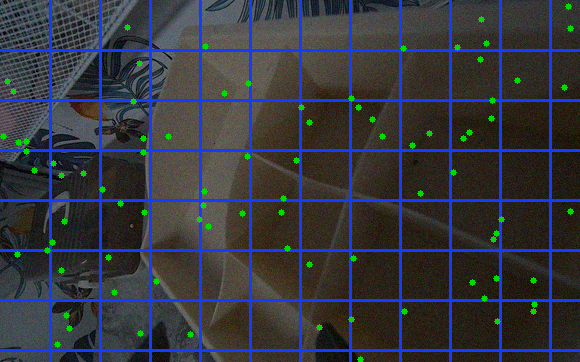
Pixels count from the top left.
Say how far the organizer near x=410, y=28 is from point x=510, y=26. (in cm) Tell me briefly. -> Best guess: 2.3 cm.
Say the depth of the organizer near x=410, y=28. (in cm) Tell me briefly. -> About 9.0 cm.
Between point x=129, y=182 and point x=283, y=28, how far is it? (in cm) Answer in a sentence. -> They're about 40.6 cm apart.
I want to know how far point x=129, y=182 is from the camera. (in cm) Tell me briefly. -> Maybe 41.3 cm.
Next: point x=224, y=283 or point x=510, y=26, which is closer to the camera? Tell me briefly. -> Point x=510, y=26, it seems.
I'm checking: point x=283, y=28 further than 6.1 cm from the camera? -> yes
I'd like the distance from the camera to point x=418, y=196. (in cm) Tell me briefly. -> Depth: 12.7 cm.
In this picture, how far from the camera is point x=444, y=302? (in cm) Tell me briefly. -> Maybe 11.4 cm.
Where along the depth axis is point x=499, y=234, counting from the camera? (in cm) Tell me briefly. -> 11.0 cm.
